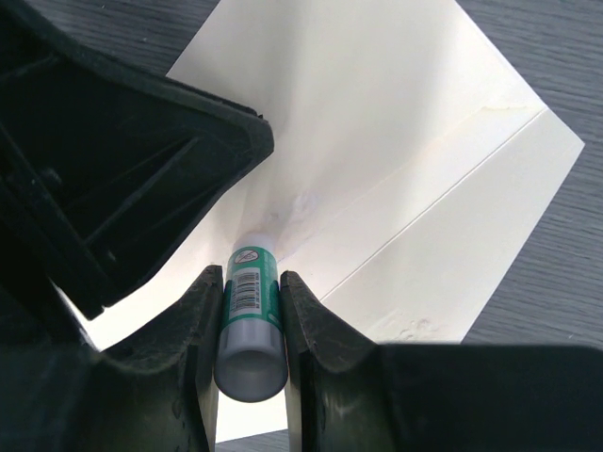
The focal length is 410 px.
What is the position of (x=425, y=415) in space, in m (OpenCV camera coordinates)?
(0.010, 0.015, 0.033)

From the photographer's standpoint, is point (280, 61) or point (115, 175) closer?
point (115, 175)

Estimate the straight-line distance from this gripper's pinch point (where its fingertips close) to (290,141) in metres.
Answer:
0.055

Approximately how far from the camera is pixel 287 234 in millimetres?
172

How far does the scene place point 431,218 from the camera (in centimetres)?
16.9

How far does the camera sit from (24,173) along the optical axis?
0.230 feet

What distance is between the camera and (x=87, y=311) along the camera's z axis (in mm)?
98

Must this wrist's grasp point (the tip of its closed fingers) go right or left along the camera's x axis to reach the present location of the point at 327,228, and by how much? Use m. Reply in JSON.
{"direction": "right", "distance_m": 0.028}

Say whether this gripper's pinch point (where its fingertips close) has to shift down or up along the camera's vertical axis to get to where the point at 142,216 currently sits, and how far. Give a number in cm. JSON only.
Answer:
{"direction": "up", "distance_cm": 2.3}

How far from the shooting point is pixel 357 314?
0.186m

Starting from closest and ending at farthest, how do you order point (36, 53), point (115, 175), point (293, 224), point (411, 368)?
point (411, 368) → point (36, 53) → point (115, 175) → point (293, 224)

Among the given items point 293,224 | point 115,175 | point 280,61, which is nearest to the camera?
point 115,175

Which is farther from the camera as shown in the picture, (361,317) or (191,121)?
(361,317)

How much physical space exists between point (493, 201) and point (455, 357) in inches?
5.73

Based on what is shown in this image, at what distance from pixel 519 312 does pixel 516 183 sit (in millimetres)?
59

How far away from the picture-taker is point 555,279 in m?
0.178

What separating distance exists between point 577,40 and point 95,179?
15.8 centimetres

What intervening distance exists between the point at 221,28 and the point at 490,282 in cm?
14.7

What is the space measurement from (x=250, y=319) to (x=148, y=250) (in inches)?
1.40

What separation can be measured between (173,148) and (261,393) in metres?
0.071

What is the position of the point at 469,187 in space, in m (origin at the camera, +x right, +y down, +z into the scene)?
(0.064, -0.015, 0.164)

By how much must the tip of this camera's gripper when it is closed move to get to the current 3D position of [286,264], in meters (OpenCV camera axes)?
(0.011, -0.003, 0.029)

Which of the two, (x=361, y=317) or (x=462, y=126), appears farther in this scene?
(x=361, y=317)

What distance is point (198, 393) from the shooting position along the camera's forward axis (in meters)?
0.079

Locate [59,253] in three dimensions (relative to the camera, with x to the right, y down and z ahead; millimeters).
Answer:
(-53, 6, 85)

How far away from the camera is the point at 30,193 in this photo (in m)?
0.073

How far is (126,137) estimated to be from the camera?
9.8 cm
